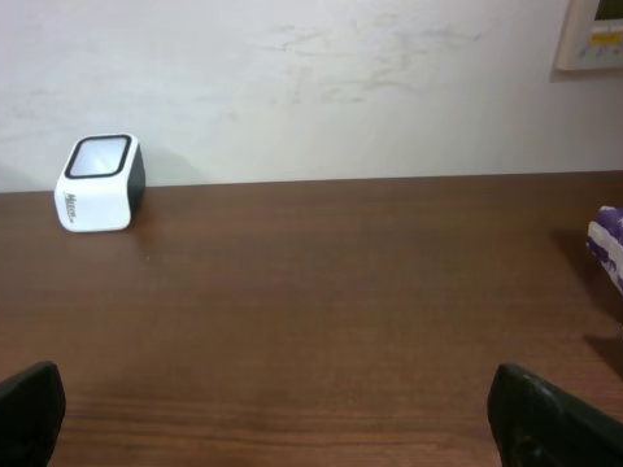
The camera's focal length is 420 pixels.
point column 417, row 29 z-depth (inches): 21.3
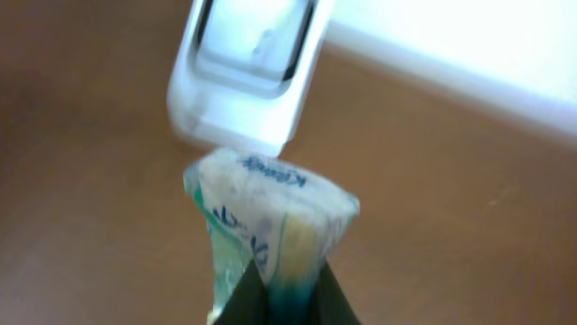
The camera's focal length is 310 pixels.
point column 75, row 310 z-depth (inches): 8.5
